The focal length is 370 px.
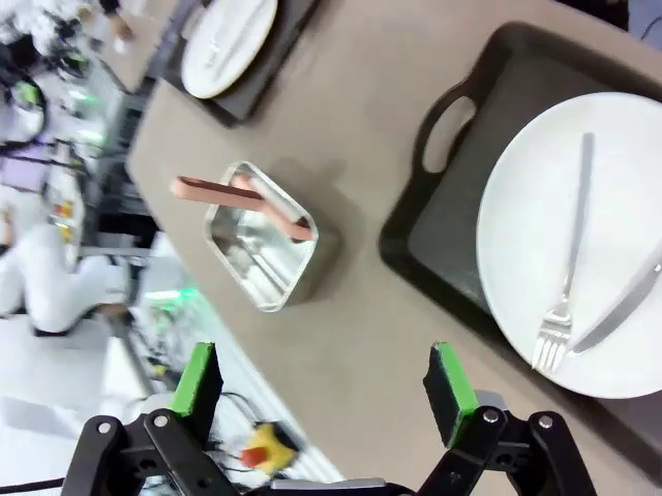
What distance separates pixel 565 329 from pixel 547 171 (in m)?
0.141

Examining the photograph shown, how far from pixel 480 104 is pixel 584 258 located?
18.0 cm

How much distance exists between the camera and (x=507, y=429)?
0.089 meters

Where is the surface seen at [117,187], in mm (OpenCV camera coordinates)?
(-1105, -347, 1690)

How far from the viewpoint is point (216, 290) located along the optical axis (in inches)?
22.70

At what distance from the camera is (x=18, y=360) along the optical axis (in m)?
2.147

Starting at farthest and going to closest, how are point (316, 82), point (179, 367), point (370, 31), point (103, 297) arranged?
1. point (179, 367)
2. point (103, 297)
3. point (316, 82)
4. point (370, 31)

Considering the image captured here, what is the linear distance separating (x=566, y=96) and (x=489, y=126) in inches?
3.36

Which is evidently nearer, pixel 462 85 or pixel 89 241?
pixel 462 85

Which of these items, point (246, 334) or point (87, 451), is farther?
point (246, 334)

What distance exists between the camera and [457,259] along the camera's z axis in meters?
0.348

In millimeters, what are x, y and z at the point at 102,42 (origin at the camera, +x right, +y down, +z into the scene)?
(-1686, -1561, 2068)

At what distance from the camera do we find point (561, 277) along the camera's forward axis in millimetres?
286

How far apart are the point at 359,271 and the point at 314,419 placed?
19.9 centimetres

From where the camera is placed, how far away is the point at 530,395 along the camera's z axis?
294 mm

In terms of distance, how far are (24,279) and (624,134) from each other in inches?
38.19

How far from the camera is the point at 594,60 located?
0.255 meters

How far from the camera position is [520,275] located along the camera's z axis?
30.4cm

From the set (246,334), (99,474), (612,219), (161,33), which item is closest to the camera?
(99,474)

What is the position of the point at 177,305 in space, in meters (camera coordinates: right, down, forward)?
(-0.389, 0.127, 0.883)

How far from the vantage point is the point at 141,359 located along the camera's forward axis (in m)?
1.050

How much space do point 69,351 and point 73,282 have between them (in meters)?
2.767

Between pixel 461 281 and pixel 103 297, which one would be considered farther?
pixel 103 297
